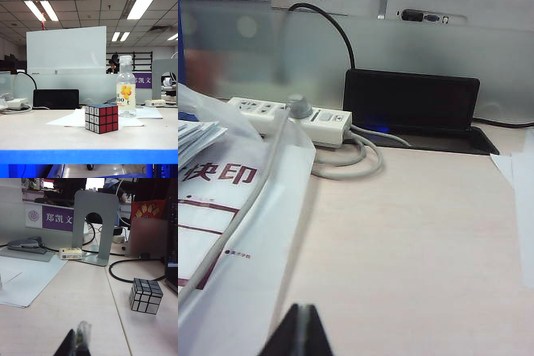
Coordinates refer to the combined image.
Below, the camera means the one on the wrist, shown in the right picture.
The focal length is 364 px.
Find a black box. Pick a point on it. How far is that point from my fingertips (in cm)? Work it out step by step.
Where the fingertips would meet: pixel (302, 310), depth ≈ 9.5 cm
Black box: pixel (412, 103), depth ≈ 63.0 cm
Forward = object depth - fingertip depth = 63.0 - 9.5 = 53.5 cm
Right of the fingertips ≈ 13.6 cm
Down from the fingertips ≈ -14.2 cm
Straight-line distance = √(forward² + right² + down²) = √(53.5² + 13.6² + (-14.2)²) = 57.0 cm
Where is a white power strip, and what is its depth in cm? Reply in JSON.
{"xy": [328, 131], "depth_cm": 50.7}
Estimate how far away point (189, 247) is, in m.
0.292
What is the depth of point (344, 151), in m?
0.526
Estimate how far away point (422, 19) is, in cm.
75.5
